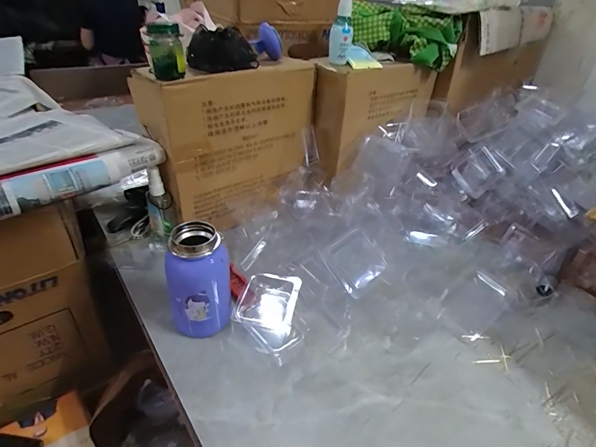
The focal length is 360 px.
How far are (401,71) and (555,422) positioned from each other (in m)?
0.595

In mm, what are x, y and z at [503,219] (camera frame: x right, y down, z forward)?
(390, -8, 677)

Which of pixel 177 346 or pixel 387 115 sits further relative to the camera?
pixel 387 115

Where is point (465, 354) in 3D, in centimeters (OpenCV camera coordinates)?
(22.2, 17.3, 47.2)

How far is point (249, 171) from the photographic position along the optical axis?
2.131 ft

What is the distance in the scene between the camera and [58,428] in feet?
2.051

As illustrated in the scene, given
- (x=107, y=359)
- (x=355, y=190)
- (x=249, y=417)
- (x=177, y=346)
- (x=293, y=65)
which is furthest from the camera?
(x=107, y=359)

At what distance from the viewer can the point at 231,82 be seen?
0.546m

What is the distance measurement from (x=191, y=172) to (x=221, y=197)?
0.254ft

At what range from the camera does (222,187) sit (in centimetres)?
62.4

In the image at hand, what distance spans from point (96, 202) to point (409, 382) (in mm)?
646

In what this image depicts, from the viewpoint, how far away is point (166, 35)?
462mm

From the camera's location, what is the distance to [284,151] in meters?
0.678

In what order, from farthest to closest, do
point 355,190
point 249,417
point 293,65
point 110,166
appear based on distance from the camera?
point 355,190 → point 293,65 → point 110,166 → point 249,417

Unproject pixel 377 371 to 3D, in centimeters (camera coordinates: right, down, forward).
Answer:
(10.0, 18.5, 44.5)

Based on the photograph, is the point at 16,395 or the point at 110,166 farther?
the point at 16,395

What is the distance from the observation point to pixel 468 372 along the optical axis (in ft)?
1.477

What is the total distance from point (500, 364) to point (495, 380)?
0.029m

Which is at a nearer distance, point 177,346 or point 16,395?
point 177,346

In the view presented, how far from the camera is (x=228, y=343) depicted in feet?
1.518

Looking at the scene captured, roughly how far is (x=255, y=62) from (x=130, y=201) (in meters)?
0.365

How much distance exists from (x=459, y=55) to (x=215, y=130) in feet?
1.706

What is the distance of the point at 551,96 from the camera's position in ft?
2.383
